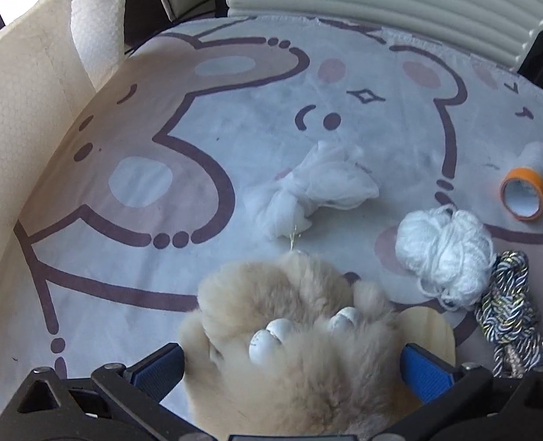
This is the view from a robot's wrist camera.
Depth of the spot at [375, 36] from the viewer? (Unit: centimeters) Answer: 34.7
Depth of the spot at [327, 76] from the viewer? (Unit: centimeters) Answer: 31.0
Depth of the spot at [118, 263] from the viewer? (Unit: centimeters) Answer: 21.5
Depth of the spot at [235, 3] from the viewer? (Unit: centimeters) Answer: 37.7
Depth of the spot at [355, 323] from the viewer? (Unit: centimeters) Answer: 12.8
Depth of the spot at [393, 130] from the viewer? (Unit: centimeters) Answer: 26.9
